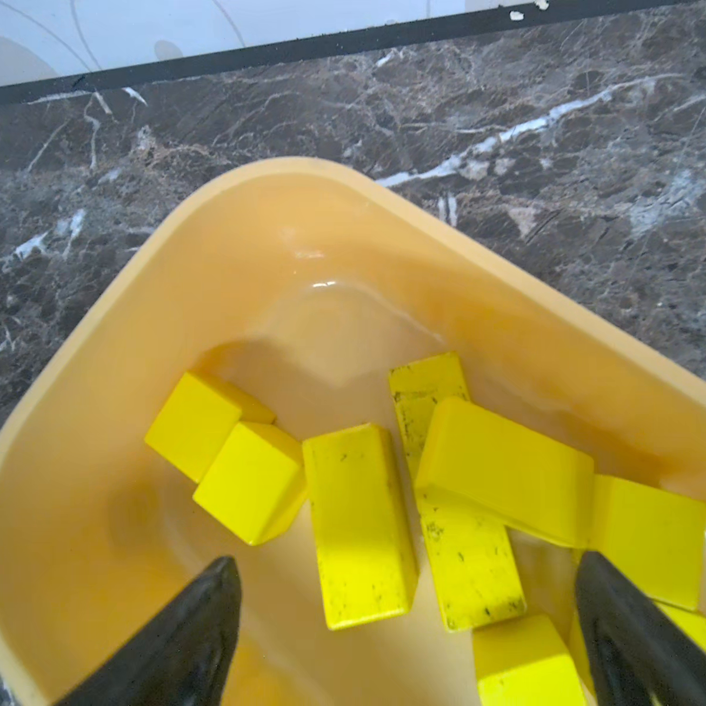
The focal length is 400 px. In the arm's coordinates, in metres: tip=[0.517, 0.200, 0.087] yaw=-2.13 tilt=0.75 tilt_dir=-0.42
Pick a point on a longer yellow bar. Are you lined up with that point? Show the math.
Longer yellow bar: pixel (477, 584)
Spot straight below the gripper: (426, 540)
Error right in the picture ~ 0.018 m
Error up in the picture ~ -0.014 m
Picture right, in the arm's axes = (cos(yaw), sin(yaw)) = (cos(-2.13), sin(-2.13)) = (-0.531, -0.848)
Picture up, in the arm's axes = (-sin(yaw), cos(yaw)) = (0.848, -0.531)
Move = error right * picture right + error up * picture up = 0.018 * (-0.531, -0.848) + (-0.014) * (0.848, -0.531) = (-0.021, -0.008) m
Target = tip + move = (0.517, 0.200) + (-0.021, -0.008) = (0.496, 0.192) m
Distance to move = sqrt((-0.021)**2 + (-0.008)**2) = 0.022 m
Lined up (within 0.02 m)? 0.022 >= 0.02, so no
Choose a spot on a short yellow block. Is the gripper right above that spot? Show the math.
Short yellow block: pixel (493, 466)
Spot straight below the gripper: (426, 540)
Error right in the picture ~ 0.024 m
Error up in the picture ~ 0.023 m
Picture right, in the arm's axes = (cos(yaw), sin(yaw)) = (cos(-2.13), sin(-2.13)) = (-0.531, -0.848)
Picture up, in the arm's axes = (-sin(yaw), cos(yaw)) = (0.848, -0.531)
Move = error right * picture right + error up * picture up = 0.024 * (-0.531, -0.848) + 0.023 * (0.848, -0.531) = (0.007, -0.033) m
Target = tip + move = (0.517, 0.200) + (0.007, -0.033) = (0.524, 0.167) m
Distance to move = sqrt(0.007**2 + (-0.033)**2) = 0.034 m
Lined up (within 0.02 m)? 0.034 >= 0.02, so no
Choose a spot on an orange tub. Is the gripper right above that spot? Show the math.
Orange tub: pixel (297, 283)
Spot straight below the gripper: (426, 540)
Error right in the picture ~ -0.055 m
Error up in the picture ~ 0.096 m
Picture right, in the arm's axes = (cos(yaw), sin(yaw)) = (cos(-2.13), sin(-2.13)) = (-0.531, -0.848)
Picture up, in the arm's axes = (-sin(yaw), cos(yaw)) = (0.848, -0.531)
Move = error right * picture right + error up * picture up = -0.055 * (-0.531, -0.848) + 0.096 * (0.848, -0.531) = (0.111, -0.004) m
Target = tip + move = (0.517, 0.200) + (0.111, -0.004) = (0.628, 0.196) m
Distance to move = sqrt(0.111**2 + (-0.004)**2) = 0.111 m
Lined up (within 0.02 m)? 0.111 >= 0.02, so no
